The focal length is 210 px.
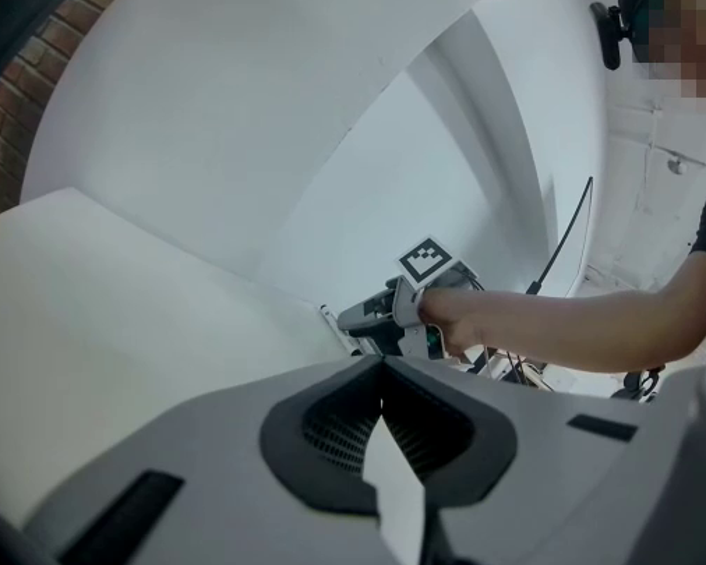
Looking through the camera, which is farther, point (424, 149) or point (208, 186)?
point (424, 149)

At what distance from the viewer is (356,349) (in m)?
0.34

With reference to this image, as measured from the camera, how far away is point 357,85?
8.60 inches

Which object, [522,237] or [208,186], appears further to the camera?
[522,237]

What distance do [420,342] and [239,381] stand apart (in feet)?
0.59

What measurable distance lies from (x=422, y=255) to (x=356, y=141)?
0.36m

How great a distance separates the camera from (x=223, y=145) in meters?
0.21

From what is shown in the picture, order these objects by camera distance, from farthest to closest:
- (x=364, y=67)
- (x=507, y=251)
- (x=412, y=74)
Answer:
(x=507, y=251), (x=412, y=74), (x=364, y=67)

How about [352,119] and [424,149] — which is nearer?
[352,119]

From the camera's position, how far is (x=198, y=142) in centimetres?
19.5

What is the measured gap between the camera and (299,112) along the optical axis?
218 mm

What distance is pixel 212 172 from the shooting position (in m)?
0.22

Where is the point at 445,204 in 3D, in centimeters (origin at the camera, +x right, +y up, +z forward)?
(30.9, 26.0, 62.8)

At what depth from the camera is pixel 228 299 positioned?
0.25m

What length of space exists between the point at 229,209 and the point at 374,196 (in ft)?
1.23

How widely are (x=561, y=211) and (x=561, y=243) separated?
43.8cm

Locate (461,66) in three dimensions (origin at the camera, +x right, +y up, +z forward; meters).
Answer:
(0.281, 0.589, 0.348)

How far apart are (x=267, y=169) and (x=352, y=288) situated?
458mm

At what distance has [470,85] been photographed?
0.39m

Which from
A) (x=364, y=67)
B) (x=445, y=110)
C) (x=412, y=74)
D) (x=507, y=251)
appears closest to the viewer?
(x=364, y=67)

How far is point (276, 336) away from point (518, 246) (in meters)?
1.29

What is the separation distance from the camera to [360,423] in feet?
0.31

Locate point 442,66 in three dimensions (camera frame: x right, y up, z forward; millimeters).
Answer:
(232, 592, 364)
